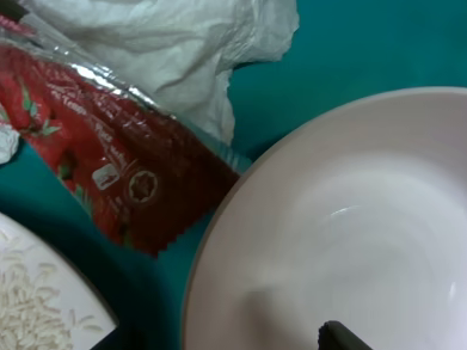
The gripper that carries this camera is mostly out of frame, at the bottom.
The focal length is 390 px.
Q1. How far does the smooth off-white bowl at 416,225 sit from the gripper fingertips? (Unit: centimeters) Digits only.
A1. 7.4

